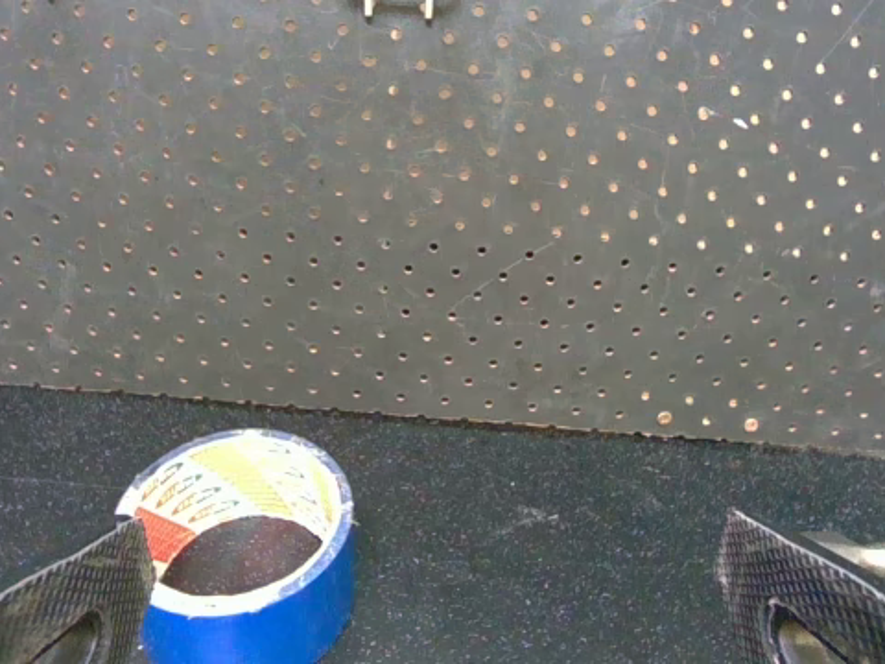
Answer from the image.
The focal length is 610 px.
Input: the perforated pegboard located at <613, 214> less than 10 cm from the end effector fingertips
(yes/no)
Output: no
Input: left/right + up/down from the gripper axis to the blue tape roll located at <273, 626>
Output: It's 2.2 in left and 4.4 in down.
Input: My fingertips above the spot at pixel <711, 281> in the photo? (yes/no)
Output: No.
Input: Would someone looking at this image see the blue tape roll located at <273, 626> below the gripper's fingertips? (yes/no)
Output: Yes.
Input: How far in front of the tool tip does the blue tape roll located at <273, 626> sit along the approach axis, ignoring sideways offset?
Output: The blue tape roll located at <273, 626>: 2.4 in.
